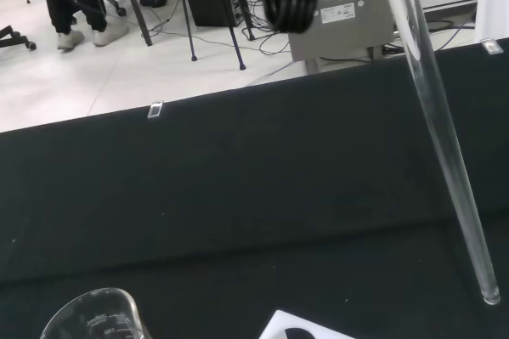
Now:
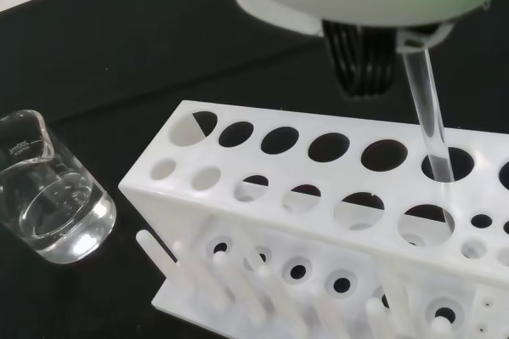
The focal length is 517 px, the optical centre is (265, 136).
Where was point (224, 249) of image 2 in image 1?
out of view
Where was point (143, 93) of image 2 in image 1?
[201, 251]
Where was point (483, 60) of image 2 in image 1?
out of view
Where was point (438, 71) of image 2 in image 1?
[504, 291]
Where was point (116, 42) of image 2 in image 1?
[173, 184]
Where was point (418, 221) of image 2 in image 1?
out of view
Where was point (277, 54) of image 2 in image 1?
[338, 234]
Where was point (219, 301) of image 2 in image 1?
out of view
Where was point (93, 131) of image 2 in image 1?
[149, 286]
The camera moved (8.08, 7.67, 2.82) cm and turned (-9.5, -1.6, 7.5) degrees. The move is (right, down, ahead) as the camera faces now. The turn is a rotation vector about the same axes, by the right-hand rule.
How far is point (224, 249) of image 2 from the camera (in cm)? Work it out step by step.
Same point in image 1: out of view, so can't triangulate
Depth ≈ 35.2 cm
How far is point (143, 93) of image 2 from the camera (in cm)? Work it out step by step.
Same point in image 1: (201, 251)
Lens distortion: small
Corrected for the turn = (201, 251) rotated by (9.5, 1.6, -7.5) degrees = (227, 170)
Disparity in x = 227 - 143 = 84 px
Pixels from centre = 227 - 265 = -38 px
Depth = (focal length * move right - pixels from centre * move ahead) / disparity = (517 * 8.08 - (-38) * 2.82) / 84 = (4177.36 - (-107.16)) / 84 = 4284.52 / 84 = 51.0 cm
